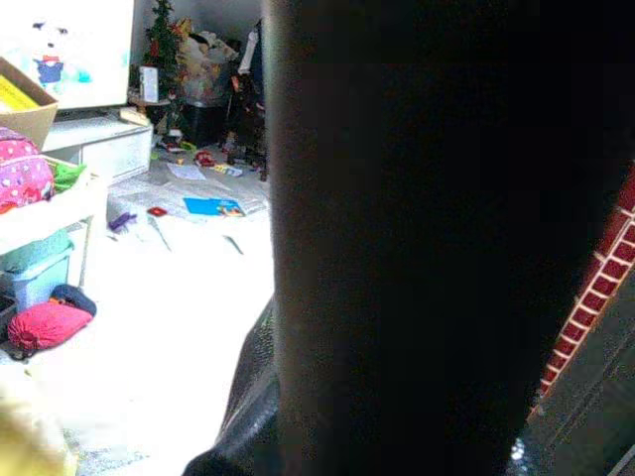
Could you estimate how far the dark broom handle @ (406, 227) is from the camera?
6.5 cm
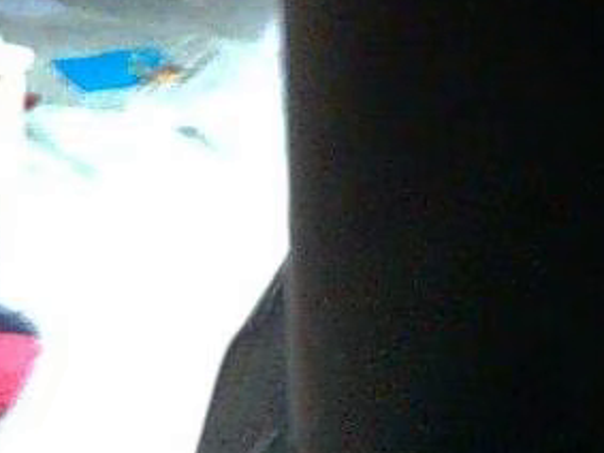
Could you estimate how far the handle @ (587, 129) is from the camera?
6.9 cm
